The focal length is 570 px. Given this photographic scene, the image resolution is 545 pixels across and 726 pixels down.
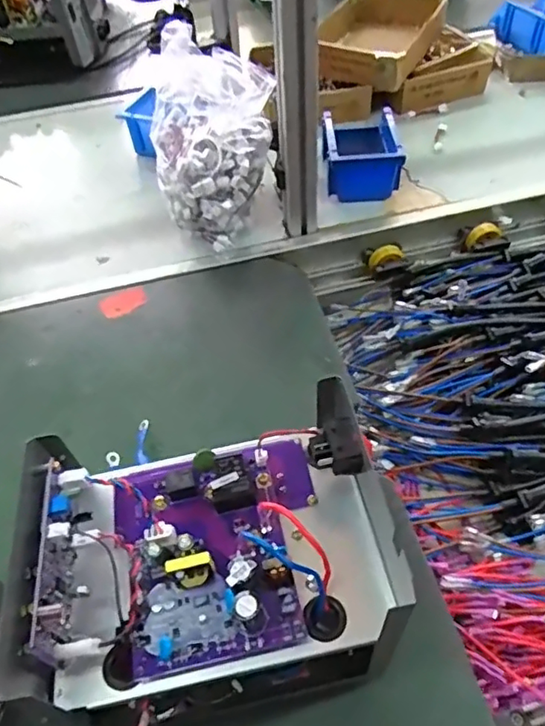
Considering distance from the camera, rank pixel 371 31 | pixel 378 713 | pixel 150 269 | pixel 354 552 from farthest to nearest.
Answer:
pixel 371 31 → pixel 150 269 → pixel 378 713 → pixel 354 552

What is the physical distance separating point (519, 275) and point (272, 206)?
0.360 m

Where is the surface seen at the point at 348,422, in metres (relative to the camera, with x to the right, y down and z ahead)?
(0.048, 0.037, 0.359)

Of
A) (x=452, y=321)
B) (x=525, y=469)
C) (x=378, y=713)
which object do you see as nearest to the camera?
(x=378, y=713)

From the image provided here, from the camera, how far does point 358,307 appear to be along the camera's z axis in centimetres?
77.8

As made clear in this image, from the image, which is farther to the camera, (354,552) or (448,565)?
(448,565)

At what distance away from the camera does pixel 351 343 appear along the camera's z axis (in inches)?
28.77

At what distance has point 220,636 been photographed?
330 mm

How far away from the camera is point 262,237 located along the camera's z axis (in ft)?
2.568

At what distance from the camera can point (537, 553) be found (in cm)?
55.7

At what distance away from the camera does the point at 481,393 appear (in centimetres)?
64.8

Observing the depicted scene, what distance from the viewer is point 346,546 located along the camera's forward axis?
0.383m

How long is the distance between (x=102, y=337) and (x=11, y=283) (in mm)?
173

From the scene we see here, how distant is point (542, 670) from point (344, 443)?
308 mm

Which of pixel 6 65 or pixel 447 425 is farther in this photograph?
pixel 6 65

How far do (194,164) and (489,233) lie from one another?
1.346 feet

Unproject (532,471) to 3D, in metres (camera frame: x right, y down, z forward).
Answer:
(0.271, 0.114, 0.591)

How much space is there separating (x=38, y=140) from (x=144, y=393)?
2.899 ft

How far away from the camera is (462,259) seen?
78.8cm

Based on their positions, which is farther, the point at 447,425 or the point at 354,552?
the point at 447,425

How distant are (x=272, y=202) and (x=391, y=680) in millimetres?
642

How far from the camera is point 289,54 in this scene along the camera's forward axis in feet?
1.960

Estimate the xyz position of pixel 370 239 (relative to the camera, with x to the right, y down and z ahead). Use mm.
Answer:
(135, -171, 785)
